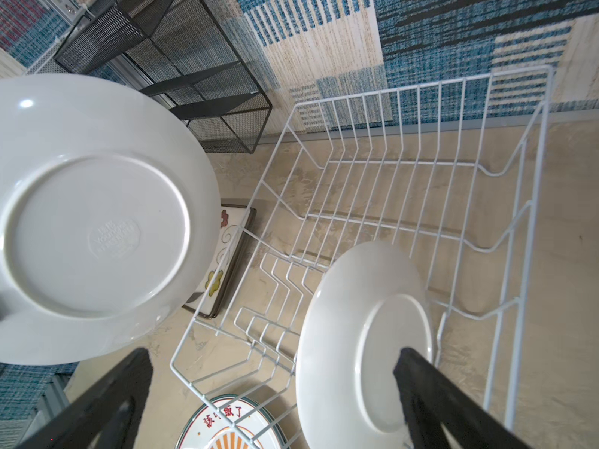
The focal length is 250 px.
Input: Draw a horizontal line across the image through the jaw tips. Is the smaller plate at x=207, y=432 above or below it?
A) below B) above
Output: A)
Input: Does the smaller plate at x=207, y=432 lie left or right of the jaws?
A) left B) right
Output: A)
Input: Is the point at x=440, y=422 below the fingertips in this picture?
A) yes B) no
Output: A)
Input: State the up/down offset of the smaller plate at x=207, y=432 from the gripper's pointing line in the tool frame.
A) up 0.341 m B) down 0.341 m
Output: B)
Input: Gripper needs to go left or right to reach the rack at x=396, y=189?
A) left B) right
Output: B)
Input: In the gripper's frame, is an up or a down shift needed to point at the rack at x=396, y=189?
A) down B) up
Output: A)
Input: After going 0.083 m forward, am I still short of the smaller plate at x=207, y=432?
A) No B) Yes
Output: B)
